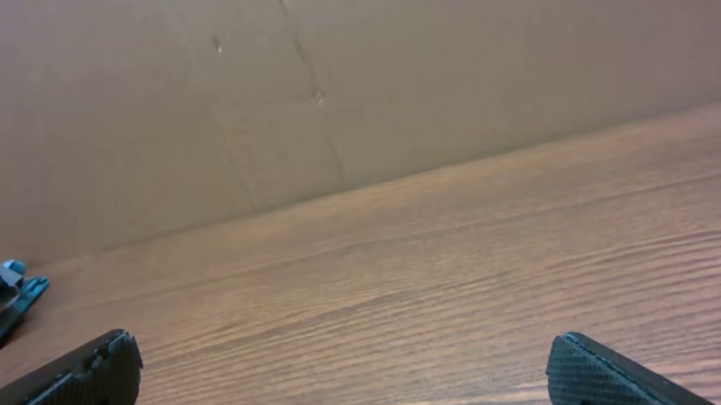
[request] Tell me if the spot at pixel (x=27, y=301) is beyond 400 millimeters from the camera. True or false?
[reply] true
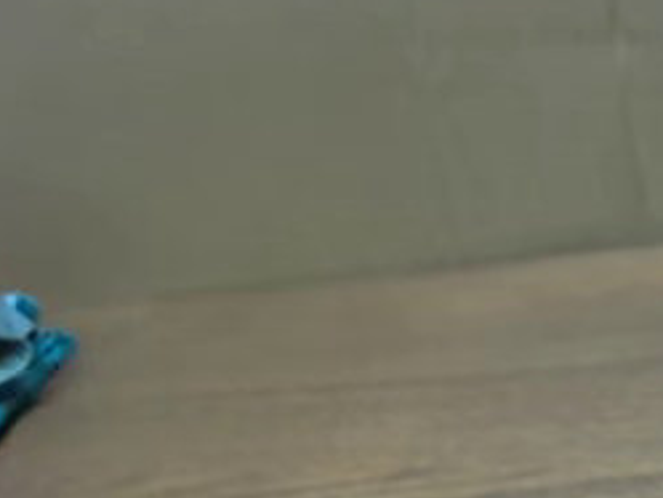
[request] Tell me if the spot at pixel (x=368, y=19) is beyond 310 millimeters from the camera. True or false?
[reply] true
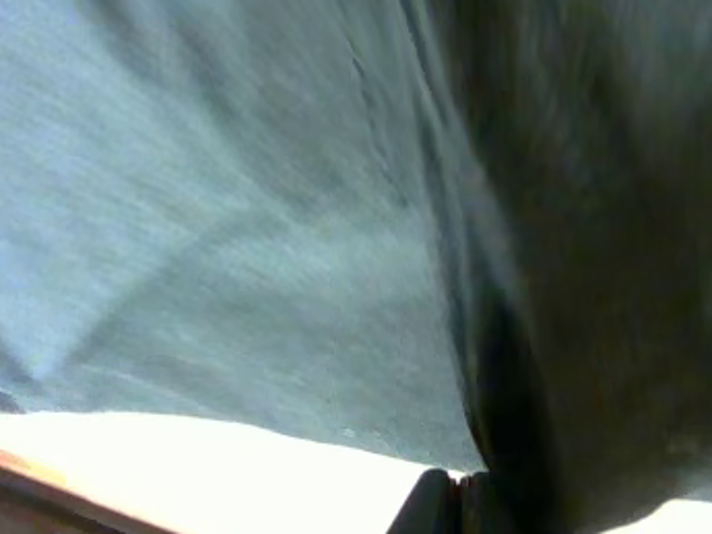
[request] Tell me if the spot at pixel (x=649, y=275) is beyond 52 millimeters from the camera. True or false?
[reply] true
